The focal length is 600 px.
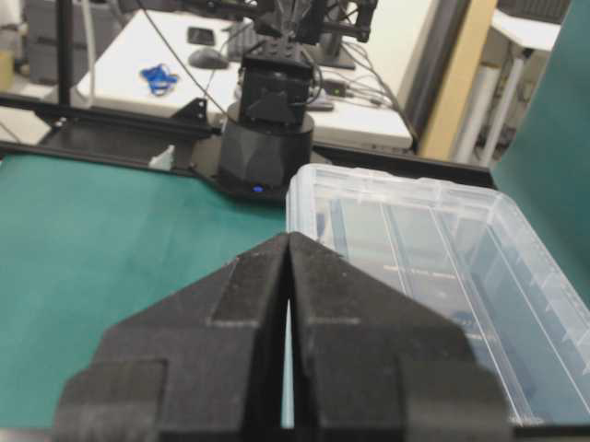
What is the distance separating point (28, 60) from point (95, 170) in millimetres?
2088

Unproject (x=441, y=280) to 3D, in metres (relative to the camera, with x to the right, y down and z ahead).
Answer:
(0.124, 0.042, 0.496)

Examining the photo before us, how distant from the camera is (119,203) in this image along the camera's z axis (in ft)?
2.37

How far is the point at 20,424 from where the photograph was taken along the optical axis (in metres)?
0.43

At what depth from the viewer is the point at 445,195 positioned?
19.71 inches

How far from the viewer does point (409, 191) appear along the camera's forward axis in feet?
1.63

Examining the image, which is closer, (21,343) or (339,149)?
(21,343)

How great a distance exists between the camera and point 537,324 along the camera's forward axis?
0.42 m

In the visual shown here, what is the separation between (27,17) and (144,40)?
4.637ft

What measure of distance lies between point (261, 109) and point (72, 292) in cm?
30.1

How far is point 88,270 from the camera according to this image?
1.977 feet

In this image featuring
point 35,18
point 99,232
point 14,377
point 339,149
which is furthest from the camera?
point 35,18

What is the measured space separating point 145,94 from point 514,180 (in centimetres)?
64.1

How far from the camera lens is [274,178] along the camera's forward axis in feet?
2.48

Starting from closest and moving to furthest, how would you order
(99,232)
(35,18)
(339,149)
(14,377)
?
(14,377) → (99,232) → (339,149) → (35,18)

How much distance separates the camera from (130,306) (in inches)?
22.23

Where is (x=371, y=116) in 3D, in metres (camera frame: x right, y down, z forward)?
(0.158, -0.224, 1.188)

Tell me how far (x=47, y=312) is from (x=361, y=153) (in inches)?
21.99

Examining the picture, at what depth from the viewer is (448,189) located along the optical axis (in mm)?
498

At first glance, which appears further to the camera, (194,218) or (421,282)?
(194,218)

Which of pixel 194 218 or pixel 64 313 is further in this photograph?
pixel 194 218

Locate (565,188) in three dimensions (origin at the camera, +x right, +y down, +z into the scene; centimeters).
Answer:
(31.7, -4.7, 69.2)

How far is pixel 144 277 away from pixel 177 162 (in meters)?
0.28
